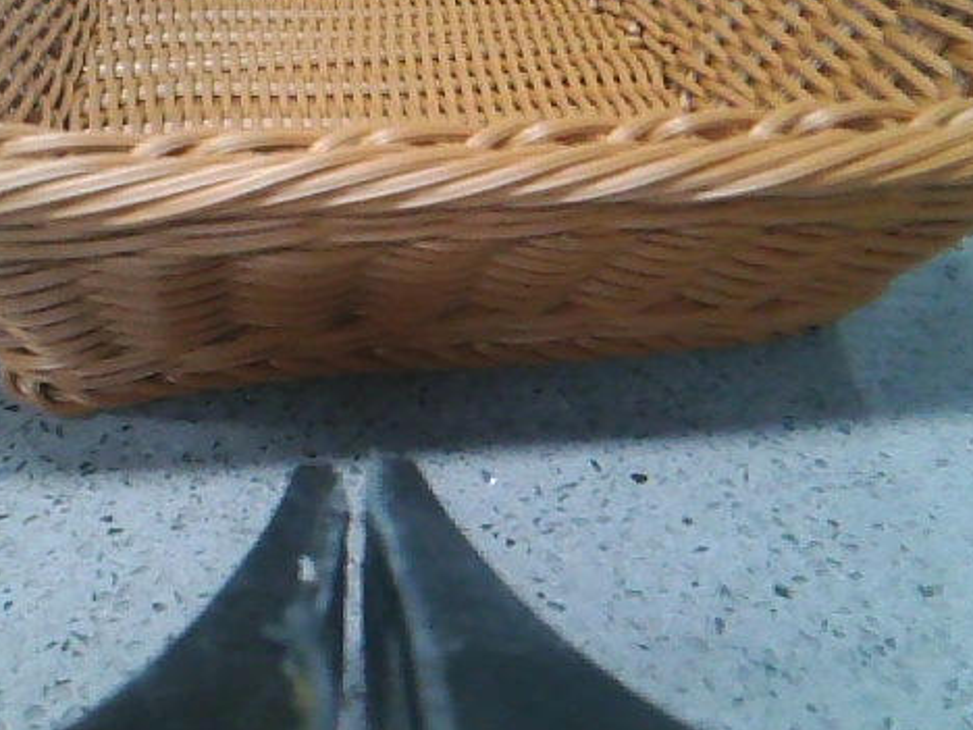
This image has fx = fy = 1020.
Prompt: up/down in my cam frame to face the brown wicker basket located at [373, 192]
Response: up

Prompt: How far away from the viewer does the brown wicker basket located at [373, 192] sit?
Response: ~14.7 centimeters

Prompt: Looking at the image, how far left or right of the fingertips is the brown wicker basket located at [373, 192]?
Response: right: 0.4 centimeters

